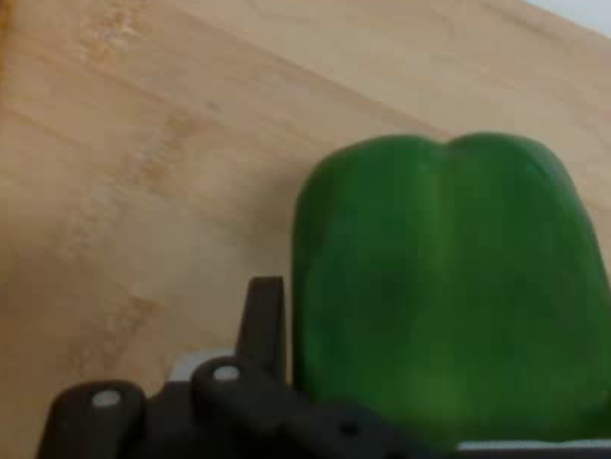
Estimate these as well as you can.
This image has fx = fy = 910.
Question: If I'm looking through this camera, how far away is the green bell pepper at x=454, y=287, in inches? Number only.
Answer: 6.7

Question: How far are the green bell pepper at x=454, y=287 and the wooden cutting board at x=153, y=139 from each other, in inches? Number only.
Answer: 3.9

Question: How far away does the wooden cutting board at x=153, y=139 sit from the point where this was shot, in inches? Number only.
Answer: 9.3

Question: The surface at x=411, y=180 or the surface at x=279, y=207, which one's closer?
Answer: surface at x=411, y=180

